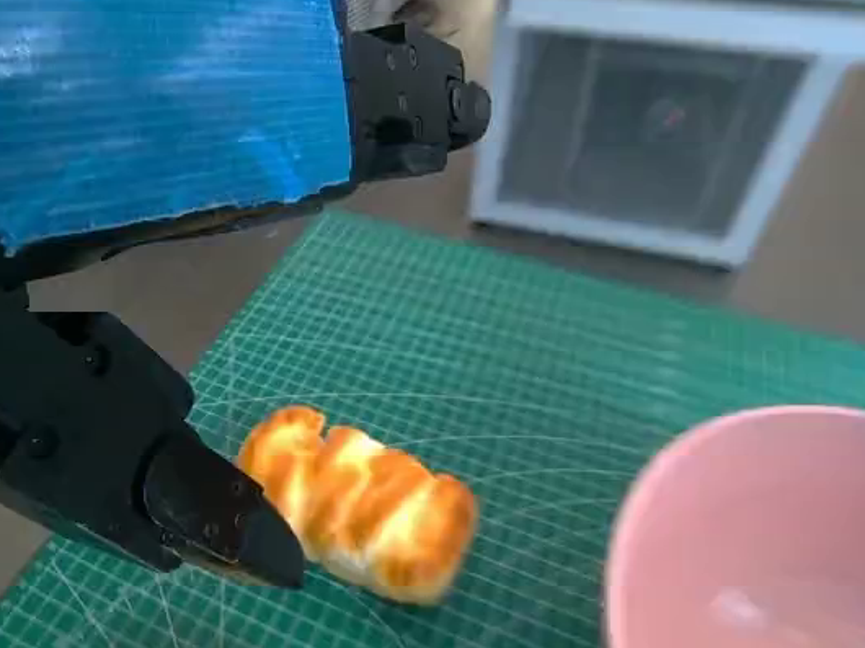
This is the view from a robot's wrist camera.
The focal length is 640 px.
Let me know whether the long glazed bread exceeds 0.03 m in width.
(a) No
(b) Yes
(b)
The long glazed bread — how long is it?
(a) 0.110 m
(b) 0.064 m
(a)
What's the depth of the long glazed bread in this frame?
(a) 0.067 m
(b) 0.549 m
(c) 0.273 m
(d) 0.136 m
(c)
